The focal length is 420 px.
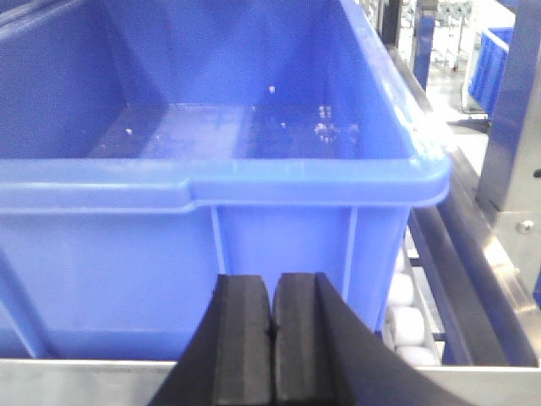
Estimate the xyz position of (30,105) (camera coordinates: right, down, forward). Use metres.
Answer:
(-0.239, -0.083, 0.415)

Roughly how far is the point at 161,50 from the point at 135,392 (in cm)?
47.6

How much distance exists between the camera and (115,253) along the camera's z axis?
226mm

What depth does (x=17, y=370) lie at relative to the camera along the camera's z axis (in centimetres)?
26.1

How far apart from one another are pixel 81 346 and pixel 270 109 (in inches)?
17.33

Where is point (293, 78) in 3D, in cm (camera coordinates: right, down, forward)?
(3.2, -16.8, 63.0)

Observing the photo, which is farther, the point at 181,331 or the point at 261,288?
the point at 181,331

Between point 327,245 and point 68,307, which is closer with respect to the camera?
point 327,245

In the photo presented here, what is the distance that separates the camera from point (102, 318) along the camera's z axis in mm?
261

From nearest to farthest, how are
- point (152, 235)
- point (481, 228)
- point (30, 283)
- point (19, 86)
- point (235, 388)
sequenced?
1. point (235, 388)
2. point (152, 235)
3. point (30, 283)
4. point (481, 228)
5. point (19, 86)

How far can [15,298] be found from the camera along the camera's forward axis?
252 mm

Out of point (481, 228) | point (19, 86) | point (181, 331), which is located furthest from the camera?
point (19, 86)

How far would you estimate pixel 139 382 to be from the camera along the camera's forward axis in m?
0.269

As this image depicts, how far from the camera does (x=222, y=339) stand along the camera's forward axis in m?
0.084

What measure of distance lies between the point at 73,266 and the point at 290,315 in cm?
18.2

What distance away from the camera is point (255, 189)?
0.612 ft

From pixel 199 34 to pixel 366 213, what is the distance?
0.478 m

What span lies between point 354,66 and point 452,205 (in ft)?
0.540

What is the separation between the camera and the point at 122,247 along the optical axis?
0.731 ft

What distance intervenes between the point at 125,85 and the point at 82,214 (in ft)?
1.559

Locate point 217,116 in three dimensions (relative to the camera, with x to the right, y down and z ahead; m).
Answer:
(-0.081, -0.109, 0.619)

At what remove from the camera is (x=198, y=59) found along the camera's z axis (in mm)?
616

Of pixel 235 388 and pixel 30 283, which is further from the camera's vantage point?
pixel 30 283
